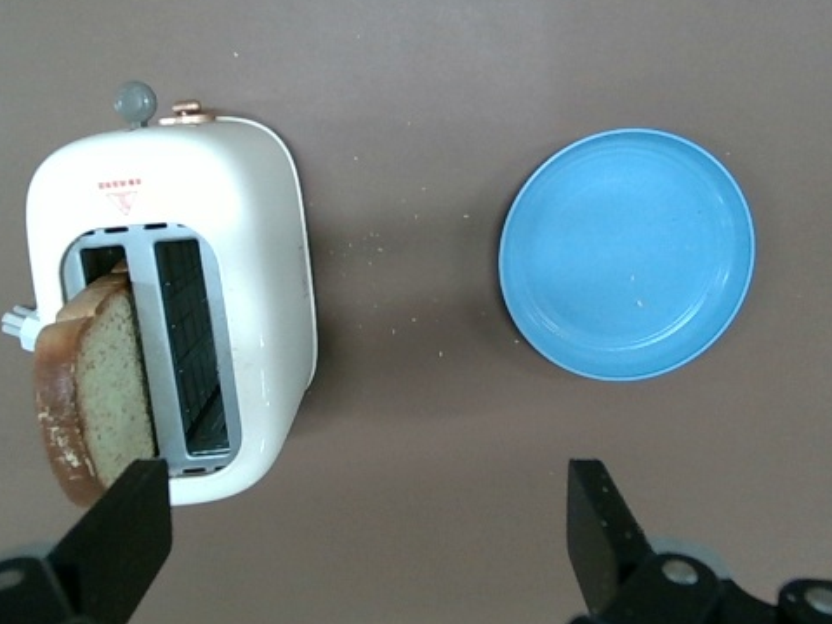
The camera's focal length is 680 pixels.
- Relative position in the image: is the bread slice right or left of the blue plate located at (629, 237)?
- Left.
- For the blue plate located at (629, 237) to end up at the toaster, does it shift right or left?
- Left.
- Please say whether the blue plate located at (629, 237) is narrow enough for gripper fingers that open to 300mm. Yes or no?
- Yes.
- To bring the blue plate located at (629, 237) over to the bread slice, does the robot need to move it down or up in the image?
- Down.
